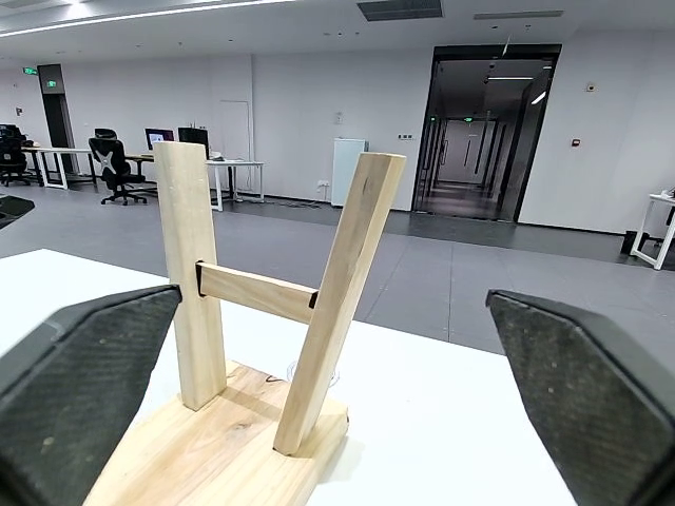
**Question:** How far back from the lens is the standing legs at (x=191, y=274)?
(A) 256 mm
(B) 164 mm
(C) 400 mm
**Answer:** A

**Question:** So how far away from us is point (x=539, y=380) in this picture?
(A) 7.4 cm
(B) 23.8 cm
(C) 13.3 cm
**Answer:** A

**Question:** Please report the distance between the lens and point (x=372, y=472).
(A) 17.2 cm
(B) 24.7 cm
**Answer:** B

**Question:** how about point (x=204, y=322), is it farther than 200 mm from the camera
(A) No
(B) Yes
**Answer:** B

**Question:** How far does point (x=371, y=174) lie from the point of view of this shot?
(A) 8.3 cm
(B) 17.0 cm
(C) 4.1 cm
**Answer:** B

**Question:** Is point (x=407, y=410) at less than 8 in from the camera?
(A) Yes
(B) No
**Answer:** B

